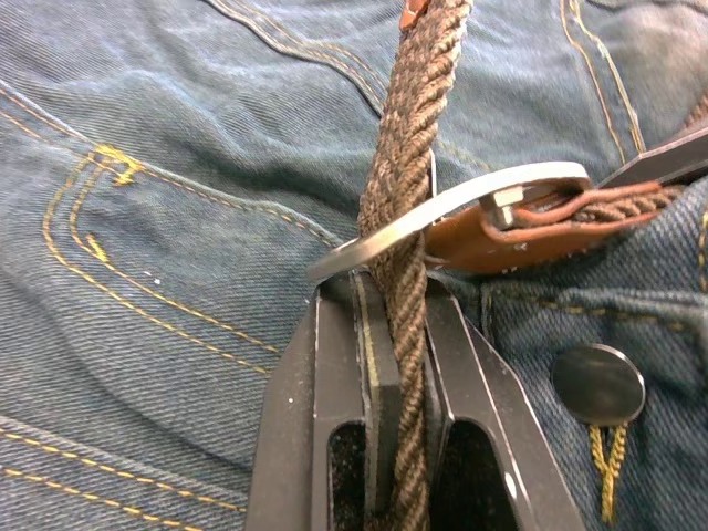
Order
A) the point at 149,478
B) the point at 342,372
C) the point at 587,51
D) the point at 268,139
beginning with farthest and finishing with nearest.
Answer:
1. the point at 587,51
2. the point at 268,139
3. the point at 149,478
4. the point at 342,372

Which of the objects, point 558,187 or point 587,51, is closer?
point 558,187

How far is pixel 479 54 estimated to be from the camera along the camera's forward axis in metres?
0.17

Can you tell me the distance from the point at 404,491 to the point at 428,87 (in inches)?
2.41

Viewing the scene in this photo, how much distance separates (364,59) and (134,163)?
0.303ft

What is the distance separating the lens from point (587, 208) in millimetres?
70

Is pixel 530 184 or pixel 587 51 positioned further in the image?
pixel 587 51

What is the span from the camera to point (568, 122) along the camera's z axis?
15.7 centimetres

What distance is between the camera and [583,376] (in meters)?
0.08

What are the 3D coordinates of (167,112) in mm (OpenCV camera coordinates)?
(-60, -49, 141)

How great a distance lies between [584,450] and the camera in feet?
0.25

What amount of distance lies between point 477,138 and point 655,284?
9.3cm

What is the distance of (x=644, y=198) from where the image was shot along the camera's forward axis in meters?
0.07

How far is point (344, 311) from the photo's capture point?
70 mm

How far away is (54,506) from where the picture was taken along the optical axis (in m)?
0.09

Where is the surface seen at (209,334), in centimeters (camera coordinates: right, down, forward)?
(-3.3, 1.7, 10.1)

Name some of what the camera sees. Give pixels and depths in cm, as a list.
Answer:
- silver rectangular metal buckle (441, 210): 6.2 cm
- brown braided belt (413, 188): 6.7 cm

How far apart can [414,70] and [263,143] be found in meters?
0.07
